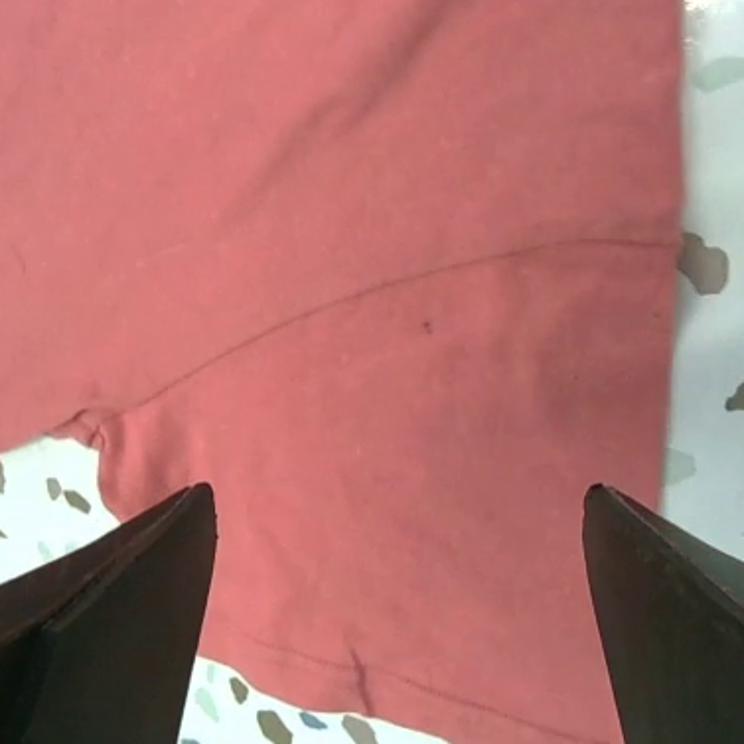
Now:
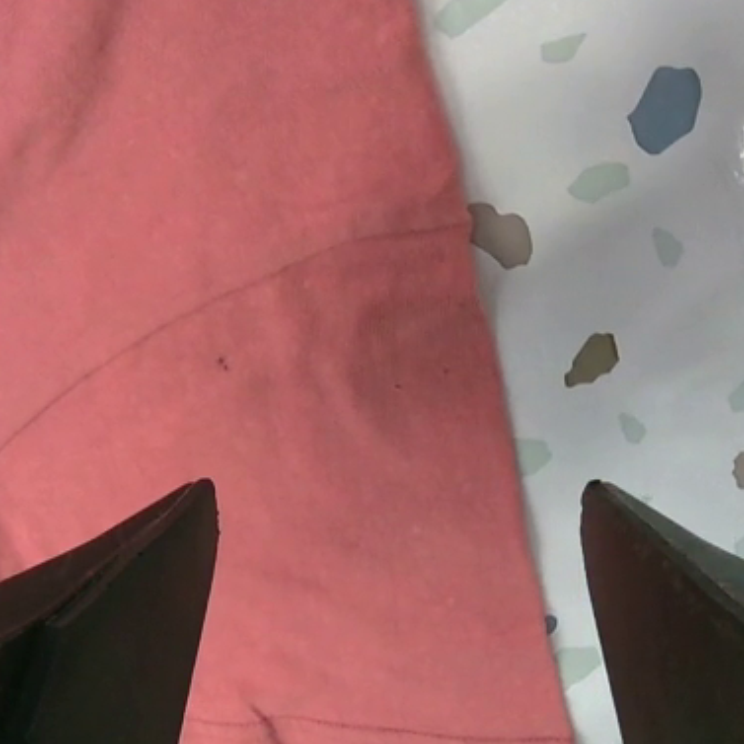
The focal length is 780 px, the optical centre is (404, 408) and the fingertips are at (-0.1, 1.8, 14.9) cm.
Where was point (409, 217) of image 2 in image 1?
[631, 230]
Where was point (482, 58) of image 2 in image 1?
[725, 113]
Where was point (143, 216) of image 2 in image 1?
[400, 188]
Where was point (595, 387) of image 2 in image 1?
out of view
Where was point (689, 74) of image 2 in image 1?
out of view
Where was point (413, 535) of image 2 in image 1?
[550, 518]
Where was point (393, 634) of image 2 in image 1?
[504, 610]
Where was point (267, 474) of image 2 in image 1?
[434, 434]
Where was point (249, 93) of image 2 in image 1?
[523, 105]
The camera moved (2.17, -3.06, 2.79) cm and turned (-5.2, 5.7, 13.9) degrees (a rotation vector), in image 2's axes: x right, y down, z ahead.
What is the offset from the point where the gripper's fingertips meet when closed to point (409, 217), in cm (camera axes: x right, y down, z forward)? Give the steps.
Match in image 1: (631, 230)
Lens distortion: small
Without the rotation = (631, 230) rotated by (5.2, -5.7, -13.9) degrees = (497, 118)
Shift in y = 118 - 217 = -99 px
Pixels from centre = 118 - 408 = -290 px
Depth = (focal length * move down - pixels from centre * move ahead) / shift = (780 * (-3.06) - (-290) * 2.79) / (-99) = (-2386.8 - (-809.1)) / (-99) = -1577.7 / (-99) = 15.9 cm
Right of the camera = (x - centre x) * depth / focal length = (409 - 404) * 15.9 / 780 = 0.1 cm
Down from the camera = (y - centre y) * depth / focal length = (217 - 408) * 15.9 / 780 = -3.9 cm
From the fingertips = (right, down, depth) - fingertips = (0.1, -3.9, 15.9) - (-0.1, 1.8, 14.9) = (0.2, -5.7, 1.0) cm
Between the fingers? no
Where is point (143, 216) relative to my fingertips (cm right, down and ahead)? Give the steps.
Match in image 1: (400, 188)
Lens distortion: small
Without the rotation = (400, 188) rotated by (5.2, -5.7, -13.9) degrees = (258, 125)
Shift in x = 258 - 143 = 115 px
Pixels from centre = 258 - 404 = -146 px
Depth = (focal length * move right - pixels from centre * move ahead) / shift = (780 * 2.17 - (-146) * 2.79) / 115 = (1692.6 - (-407.34)) / 115 = 2099.94 / 115 = 18.3 cm
Right of the camera = (x - centre x) * depth / focal length = (143 - 404) * 18.3 / 780 = -6.1 cm
Down from the camera = (y - centre y) * depth / focal length = (216 - 408) * 18.3 / 780 = -4.5 cm
From the fingertips = (right, down, depth) - fingertips = (-6.1, -4.5, 18.3) - (-0.1, 1.8, 14.9) = (-6.0, -6.3, 3.4) cm
Between the fingers? no
